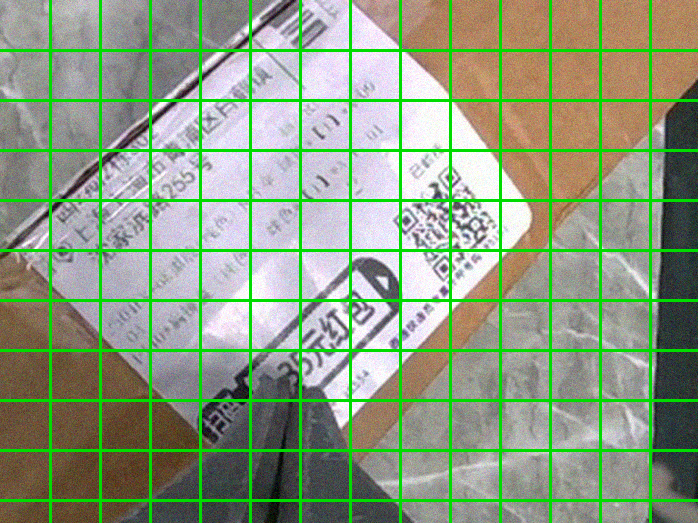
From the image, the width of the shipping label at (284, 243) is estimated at 7.6 centimeters.
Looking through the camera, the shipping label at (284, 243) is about 15.1 centimeters away.
